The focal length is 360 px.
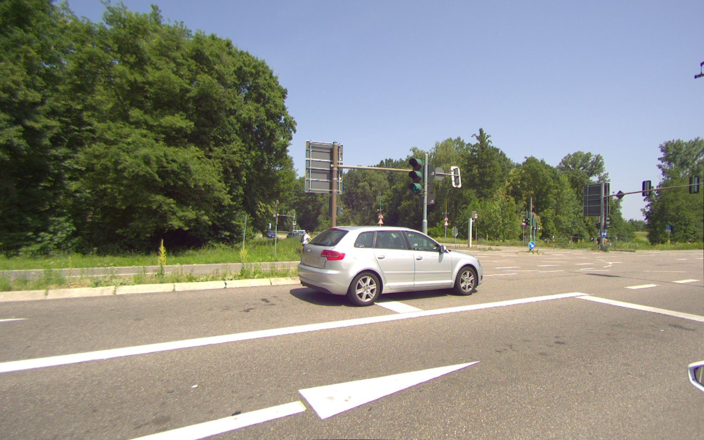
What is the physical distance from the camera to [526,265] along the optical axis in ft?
47.6

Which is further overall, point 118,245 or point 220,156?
point 220,156

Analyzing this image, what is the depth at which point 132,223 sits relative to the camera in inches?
771

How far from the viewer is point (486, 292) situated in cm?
785

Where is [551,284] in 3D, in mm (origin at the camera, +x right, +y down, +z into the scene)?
(4906, 1488, 8994)

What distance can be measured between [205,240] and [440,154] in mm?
62516

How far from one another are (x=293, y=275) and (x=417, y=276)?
2509mm

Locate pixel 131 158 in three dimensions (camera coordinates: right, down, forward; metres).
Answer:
(-10.96, -3.04, 17.71)

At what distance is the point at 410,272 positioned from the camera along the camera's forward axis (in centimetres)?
709

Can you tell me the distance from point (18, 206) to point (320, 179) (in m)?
16.0

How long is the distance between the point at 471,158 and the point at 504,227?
2418 cm

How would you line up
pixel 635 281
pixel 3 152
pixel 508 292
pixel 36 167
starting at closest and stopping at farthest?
pixel 508 292, pixel 635 281, pixel 3 152, pixel 36 167

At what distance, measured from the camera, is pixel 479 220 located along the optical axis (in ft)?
190

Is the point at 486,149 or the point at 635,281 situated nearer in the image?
the point at 635,281

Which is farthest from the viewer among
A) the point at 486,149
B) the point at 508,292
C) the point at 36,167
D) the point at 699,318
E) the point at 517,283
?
the point at 486,149

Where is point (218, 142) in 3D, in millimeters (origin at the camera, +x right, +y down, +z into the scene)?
(-9257, -5224, 24564)

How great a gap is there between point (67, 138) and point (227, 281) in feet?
70.7

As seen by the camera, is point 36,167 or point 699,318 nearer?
point 699,318

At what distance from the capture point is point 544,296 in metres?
7.49

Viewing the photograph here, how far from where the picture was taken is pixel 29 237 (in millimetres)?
18898

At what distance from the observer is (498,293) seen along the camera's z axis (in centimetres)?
772

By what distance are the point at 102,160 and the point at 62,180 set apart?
22.1 ft

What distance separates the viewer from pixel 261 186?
117 feet
